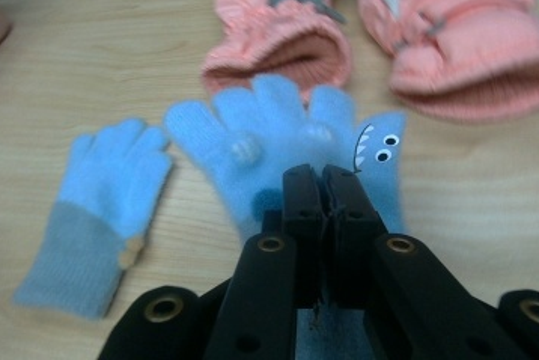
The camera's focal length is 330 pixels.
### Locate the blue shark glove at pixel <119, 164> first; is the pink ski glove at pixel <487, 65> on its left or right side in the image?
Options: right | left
right

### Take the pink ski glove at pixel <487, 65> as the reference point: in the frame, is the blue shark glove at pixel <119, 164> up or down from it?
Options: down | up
down

